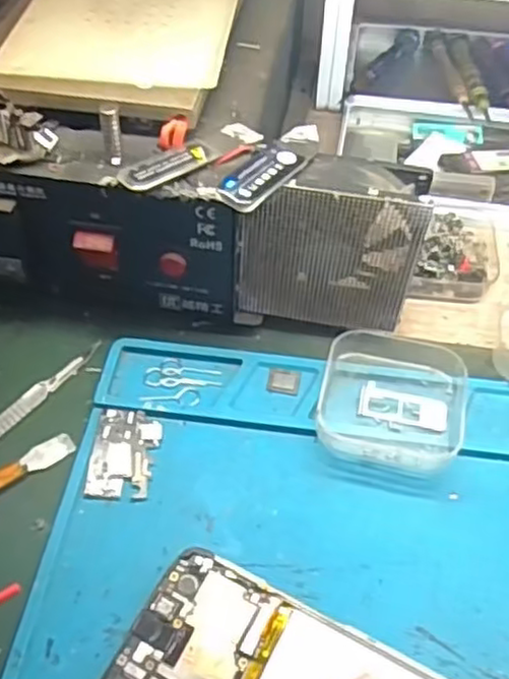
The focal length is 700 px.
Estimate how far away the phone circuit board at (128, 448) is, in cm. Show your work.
Edges: (134, 410), (111, 499)
Real size ≈ 4.0 cm
Apparent size = √((134 − 111)² + (499 − 410)²) = 92 px
Depth = focal length × real size ÷ apparent size = 700 × 4.0 ÷ 92 = 30.4 cm
